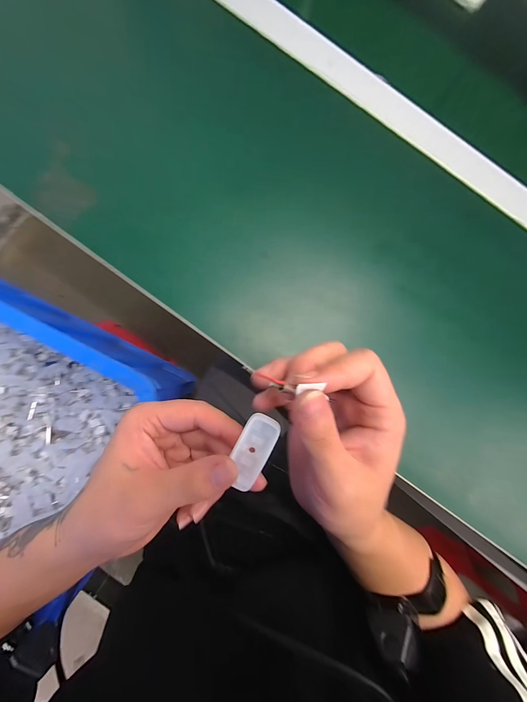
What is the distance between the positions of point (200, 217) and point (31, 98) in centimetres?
27.1

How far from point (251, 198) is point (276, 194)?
1.89 inches

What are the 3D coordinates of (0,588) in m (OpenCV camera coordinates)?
(-0.167, 0.151, 0.180)

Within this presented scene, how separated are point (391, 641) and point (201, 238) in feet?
2.048

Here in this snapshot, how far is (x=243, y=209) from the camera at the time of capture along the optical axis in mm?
554

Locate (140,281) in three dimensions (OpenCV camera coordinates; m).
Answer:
(-0.247, -0.140, 0.568)

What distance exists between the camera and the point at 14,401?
509 mm

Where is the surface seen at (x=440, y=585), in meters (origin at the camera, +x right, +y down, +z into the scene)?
(0.158, 0.210, 0.253)

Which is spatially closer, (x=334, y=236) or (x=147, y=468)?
(x=147, y=468)

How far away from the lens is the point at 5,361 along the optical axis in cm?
50.1

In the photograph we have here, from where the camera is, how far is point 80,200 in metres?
0.451

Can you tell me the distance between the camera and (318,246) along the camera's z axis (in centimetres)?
57.1

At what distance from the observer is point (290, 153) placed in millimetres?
474

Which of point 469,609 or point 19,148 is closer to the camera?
point 469,609

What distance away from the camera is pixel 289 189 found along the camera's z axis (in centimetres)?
52.3

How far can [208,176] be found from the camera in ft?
1.710

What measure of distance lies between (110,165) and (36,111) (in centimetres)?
10.0

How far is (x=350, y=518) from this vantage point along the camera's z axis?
15.5 cm

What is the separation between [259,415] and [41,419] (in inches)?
20.08

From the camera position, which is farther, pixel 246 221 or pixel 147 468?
pixel 246 221

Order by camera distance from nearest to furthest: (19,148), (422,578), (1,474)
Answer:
(422,578) → (19,148) → (1,474)

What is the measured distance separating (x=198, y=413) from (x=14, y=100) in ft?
1.540

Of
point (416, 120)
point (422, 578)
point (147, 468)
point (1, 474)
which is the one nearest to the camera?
point (147, 468)
